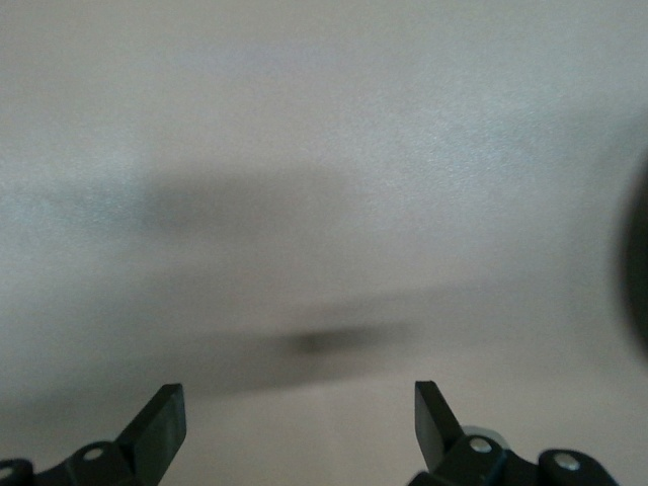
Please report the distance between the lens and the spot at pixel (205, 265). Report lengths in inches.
8.0

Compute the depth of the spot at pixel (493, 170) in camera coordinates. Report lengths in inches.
7.9

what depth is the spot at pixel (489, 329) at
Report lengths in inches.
8.5

